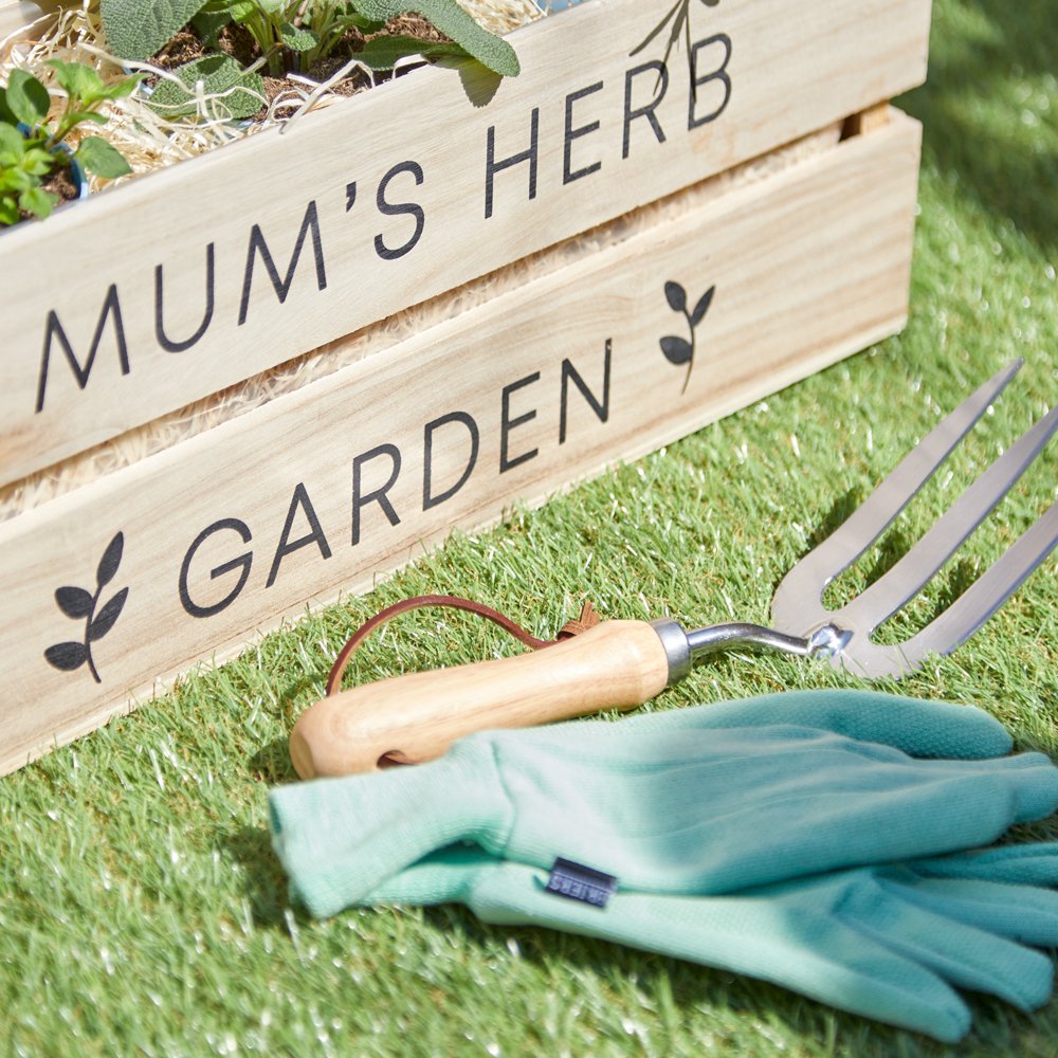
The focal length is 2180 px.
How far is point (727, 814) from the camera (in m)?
0.685
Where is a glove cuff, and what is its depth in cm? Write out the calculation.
Position in the image: (383, 824)
Edges: (279, 858), (499, 786)
Span in pixels = sqrt((499 - 279)^2 + (858 - 786)^2) = 231 px
True span ≈ 7.1 cm
Distance = focal length * true span / span in pixels = 2180 * 7.1 / 231 = 67.0 cm
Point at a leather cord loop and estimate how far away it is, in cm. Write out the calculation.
Position in the image: (462, 605)
Edges: (342, 648), (596, 614)
Span in pixels = sqrt((596 - 342)^2 + (648 - 614)^2) = 256 px
True span ≈ 8.8 cm
Distance = focal length * true span / span in pixels = 2180 * 8.8 / 256 = 74.9 cm
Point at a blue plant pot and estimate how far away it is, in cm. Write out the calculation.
Position in the image: (74, 165)
Edges: (23, 122), (88, 190)
Span in pixels = sqrt((88 - 23)^2 + (190 - 122)^2) = 94 px
True span ≈ 3.0 cm
Distance = focal length * true span / span in pixels = 2180 * 3.0 / 94 = 69.6 cm
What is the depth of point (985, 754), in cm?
72.4
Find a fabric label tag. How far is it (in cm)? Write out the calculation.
Position in the image: (581, 882)
Edges: (551, 874), (614, 892)
Span in pixels = sqrt((614 - 551)^2 + (892 - 874)^2) = 66 px
True span ≈ 2.0 cm
Distance = focal length * true span / span in pixels = 2180 * 2.0 / 66 = 66.1 cm
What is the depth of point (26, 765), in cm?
74.9
